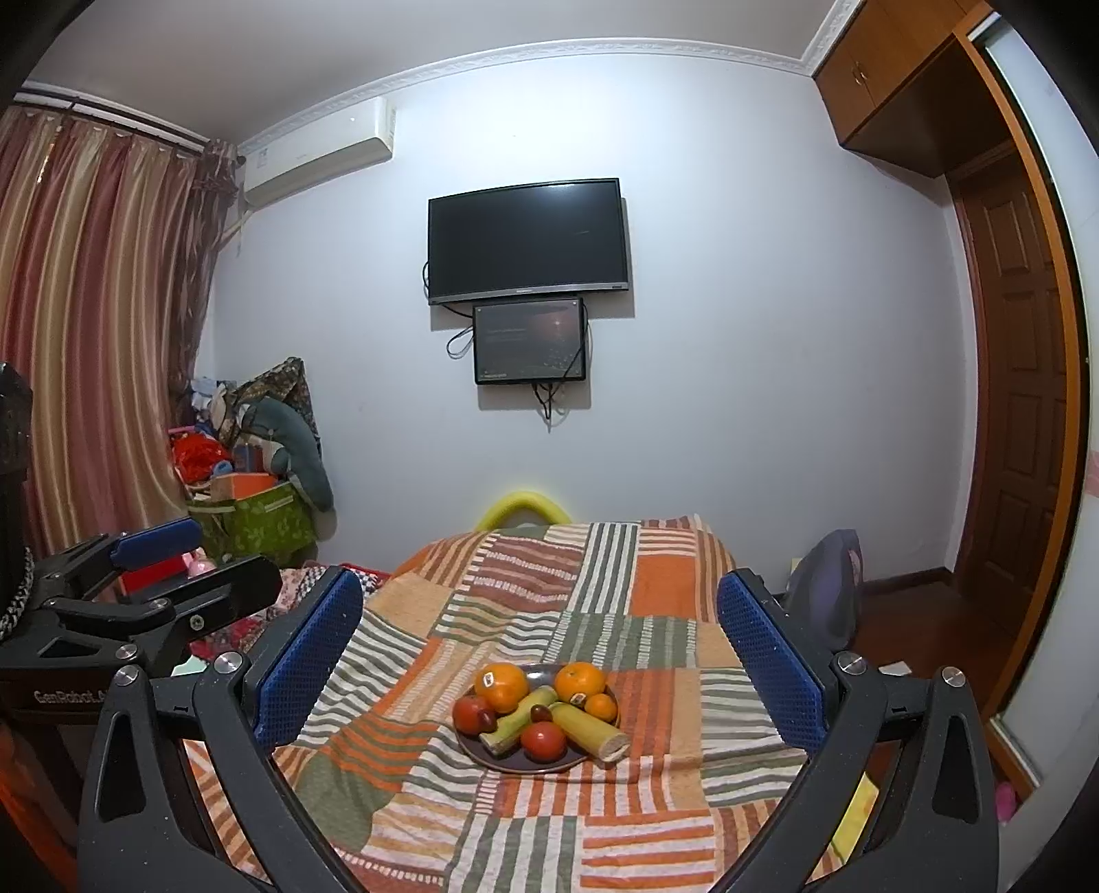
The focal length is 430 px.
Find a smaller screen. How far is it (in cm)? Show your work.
Location: (529, 340)
Edges: (472, 348), (588, 342)
Span in the image = √((588 - 472)² + (348 - 342)²) = 116 px
True span ≈ 41.1 cm
Distance from the camera = focal length × true span / span in the image = 430 × 41.1 / 116 = 152.4 cm
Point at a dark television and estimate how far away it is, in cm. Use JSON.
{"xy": [526, 240], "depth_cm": 139.1}
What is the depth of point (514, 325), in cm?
144.2
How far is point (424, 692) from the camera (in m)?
0.501
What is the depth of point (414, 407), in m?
1.635
